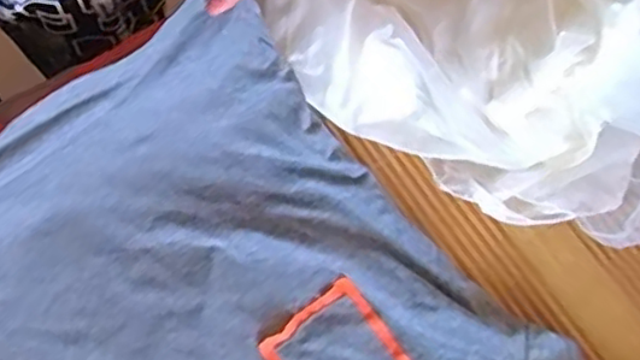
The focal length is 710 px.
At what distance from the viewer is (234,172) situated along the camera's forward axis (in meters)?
0.559

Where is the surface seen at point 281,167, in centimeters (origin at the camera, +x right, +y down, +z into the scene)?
(-3.1, -1.0, 56.2)

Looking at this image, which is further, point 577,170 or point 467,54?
point 577,170

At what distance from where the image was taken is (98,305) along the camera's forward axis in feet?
1.709

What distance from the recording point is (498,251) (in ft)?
1.923

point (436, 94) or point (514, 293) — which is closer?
point (436, 94)

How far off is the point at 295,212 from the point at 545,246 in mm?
197

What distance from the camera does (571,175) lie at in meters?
0.564

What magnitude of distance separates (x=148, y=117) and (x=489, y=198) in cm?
26.7

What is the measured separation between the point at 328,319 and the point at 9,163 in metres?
0.258

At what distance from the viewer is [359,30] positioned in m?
0.528

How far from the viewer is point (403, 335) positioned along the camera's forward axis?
0.547m

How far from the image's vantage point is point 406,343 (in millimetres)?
550

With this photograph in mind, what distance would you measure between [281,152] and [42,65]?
0.921ft

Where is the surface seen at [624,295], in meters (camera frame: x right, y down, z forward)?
(0.234, 0.087, 0.591)

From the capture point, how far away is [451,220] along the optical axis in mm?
591

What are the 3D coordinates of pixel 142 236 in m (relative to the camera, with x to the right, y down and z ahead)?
(-0.135, 0.042, 0.539)

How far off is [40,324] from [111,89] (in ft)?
0.577

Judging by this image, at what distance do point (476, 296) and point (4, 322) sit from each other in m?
0.345

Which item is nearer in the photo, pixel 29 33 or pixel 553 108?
pixel 553 108

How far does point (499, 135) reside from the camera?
19.95 inches
